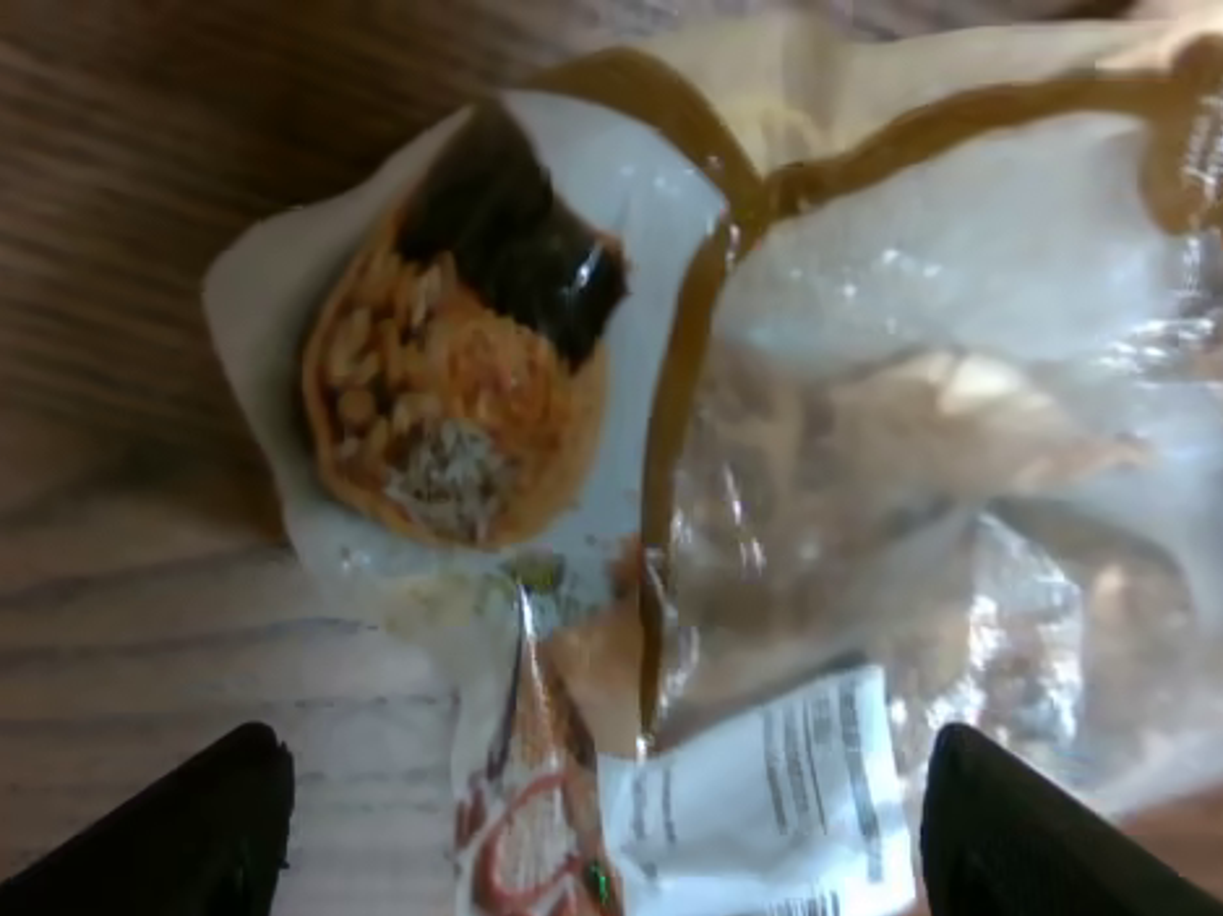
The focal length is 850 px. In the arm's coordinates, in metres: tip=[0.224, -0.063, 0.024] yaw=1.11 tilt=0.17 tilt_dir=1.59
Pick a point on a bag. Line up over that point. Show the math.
Bag: at (916, 510)
Where the gripper would land: (581, 730)
Gap right in the image ≈ 0.043 m
Gap up in the image ≈ 0.024 m
Image right, in the arm's axes = (cos(yaw), sin(yaw)) = (cos(1.11), sin(1.11)) = (0.445, 0.896)
Image up, in the arm's axes = (-sin(yaw), cos(yaw)) = (-0.896, 0.445)
Move = gap right · image right + gap up · image up = 0.043 · (0.445, 0.896) + 0.024 · (-0.896, 0.445) = (-0.002, 0.049) m
Goal = tip + move = (0.224, -0.063) + (-0.002, 0.049) = (0.222, -0.014) m
Length of the move = √((-0.002)² + 0.049²) = 0.049 m
Already lined up (within 0.02 m)? 0.049 ≥ 0.02, so no
